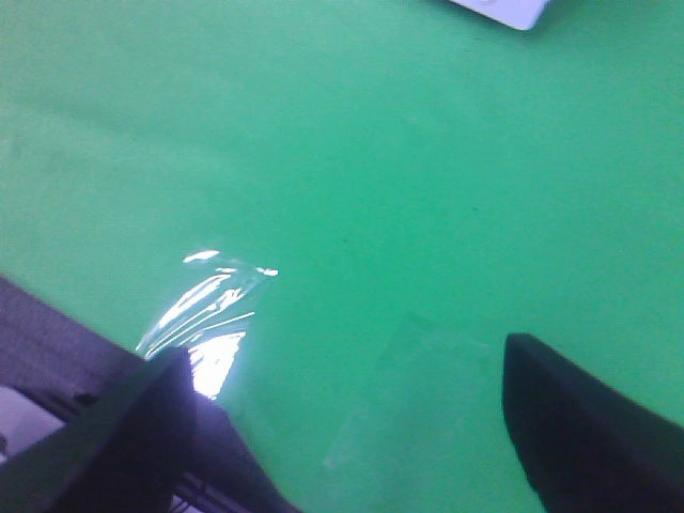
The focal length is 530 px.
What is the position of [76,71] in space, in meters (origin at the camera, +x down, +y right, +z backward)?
(-0.119, -0.192, -0.389)

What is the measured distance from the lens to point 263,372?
0.327 metres

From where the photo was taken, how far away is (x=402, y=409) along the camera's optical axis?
12.59 inches

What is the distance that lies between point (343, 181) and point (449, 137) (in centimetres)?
8.0

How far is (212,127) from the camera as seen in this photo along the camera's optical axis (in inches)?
14.67

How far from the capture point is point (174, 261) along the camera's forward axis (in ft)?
1.141

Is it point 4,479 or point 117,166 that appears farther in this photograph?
point 117,166

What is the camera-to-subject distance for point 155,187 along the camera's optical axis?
363 mm

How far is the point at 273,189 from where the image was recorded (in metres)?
0.357

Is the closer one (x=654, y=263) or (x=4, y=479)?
(x=4, y=479)

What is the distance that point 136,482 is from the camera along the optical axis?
0.311ft

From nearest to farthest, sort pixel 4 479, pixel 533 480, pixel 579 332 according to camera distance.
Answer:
pixel 4 479, pixel 533 480, pixel 579 332

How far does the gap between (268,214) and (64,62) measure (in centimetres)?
19.3

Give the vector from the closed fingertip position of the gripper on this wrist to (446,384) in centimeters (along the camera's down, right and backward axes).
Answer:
(5.8, 6.3, -20.3)

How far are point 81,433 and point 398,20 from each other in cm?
37.4

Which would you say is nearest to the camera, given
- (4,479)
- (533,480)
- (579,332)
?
(4,479)

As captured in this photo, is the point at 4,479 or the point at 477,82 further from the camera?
the point at 477,82

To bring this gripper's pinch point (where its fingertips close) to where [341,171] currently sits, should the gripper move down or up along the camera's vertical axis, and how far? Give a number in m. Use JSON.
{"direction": "up", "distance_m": 0.075}

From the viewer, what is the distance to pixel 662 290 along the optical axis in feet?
1.118

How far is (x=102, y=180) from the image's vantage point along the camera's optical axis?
1.200ft

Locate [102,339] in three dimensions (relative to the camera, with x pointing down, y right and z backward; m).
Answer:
(0.064, -0.149, -0.334)

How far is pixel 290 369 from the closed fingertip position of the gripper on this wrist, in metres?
0.215

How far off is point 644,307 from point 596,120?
0.130 meters

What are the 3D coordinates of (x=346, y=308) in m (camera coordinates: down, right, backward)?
(0.046, 0.003, -0.337)

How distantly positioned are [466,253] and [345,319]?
8.9cm

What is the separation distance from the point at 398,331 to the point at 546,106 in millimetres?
190

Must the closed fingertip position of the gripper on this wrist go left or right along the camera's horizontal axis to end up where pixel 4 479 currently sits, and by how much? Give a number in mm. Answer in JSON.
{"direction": "left", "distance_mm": 42}
